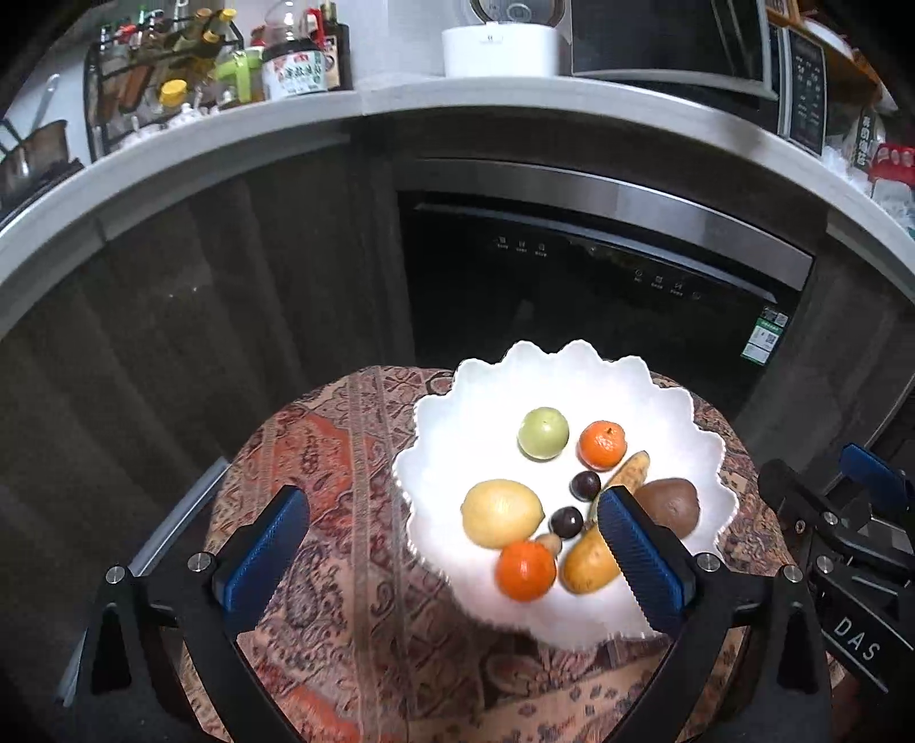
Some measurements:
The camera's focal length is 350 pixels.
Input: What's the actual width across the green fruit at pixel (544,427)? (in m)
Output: 0.045 metres
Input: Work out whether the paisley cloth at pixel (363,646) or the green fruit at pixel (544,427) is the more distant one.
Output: the green fruit
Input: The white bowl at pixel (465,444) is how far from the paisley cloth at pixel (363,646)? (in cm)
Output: 19.7 centimetres
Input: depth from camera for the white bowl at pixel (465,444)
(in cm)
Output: 31.5 centimetres
